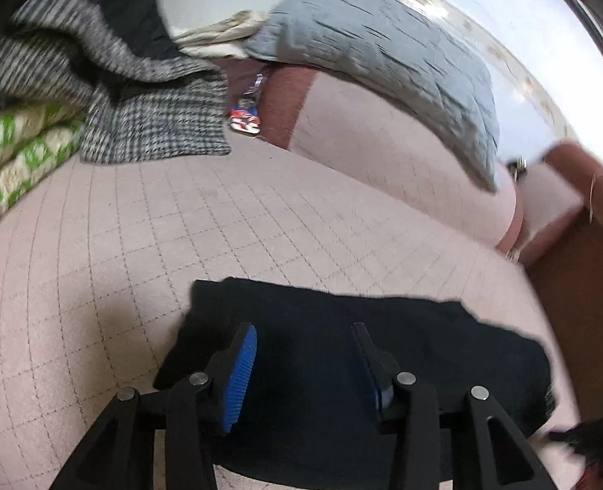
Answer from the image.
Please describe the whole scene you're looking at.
I'm looking at a pale pink quilted surface with a black cloth lying between my gripper fingers. Behind it are pink cushions with a grey pillow on top, and a black-and-white patterned cloth is bunched up at the upper left. A green and white patterned fabric is at the left edge.
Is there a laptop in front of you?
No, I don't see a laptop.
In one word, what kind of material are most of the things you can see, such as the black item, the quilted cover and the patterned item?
Fabric
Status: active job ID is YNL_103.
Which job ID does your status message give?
The job ID is YNL_103.
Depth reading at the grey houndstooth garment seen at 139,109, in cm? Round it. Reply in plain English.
Looks like 29 cm.
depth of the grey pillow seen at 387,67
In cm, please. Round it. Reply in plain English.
I'd estimate 39 cm.
